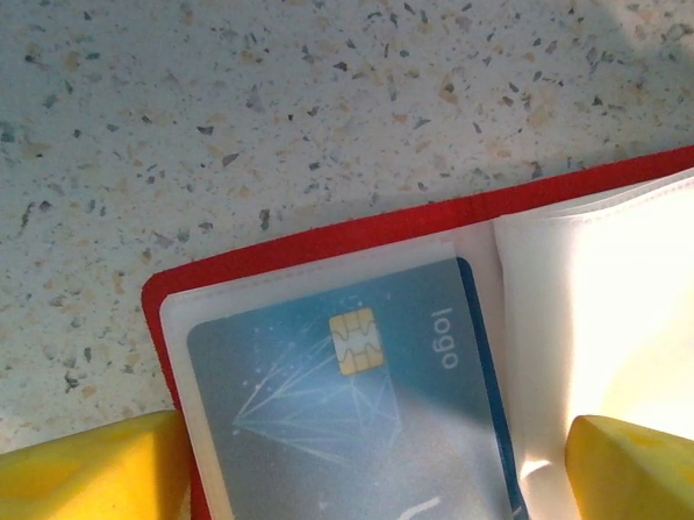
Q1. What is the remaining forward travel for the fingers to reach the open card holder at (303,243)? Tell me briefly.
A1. Roughly 1.5 cm ahead of the tips.

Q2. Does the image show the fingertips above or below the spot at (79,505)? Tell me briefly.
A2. In the image, the fingertips are above the spot at (79,505).

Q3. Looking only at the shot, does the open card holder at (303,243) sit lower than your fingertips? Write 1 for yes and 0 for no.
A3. 0.

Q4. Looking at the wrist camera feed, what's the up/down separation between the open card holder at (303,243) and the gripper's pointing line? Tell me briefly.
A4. 3.7 cm up.

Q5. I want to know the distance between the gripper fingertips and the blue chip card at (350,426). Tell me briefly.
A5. 1.0 cm from the fingertips.

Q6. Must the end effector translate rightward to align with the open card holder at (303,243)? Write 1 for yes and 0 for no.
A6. 0

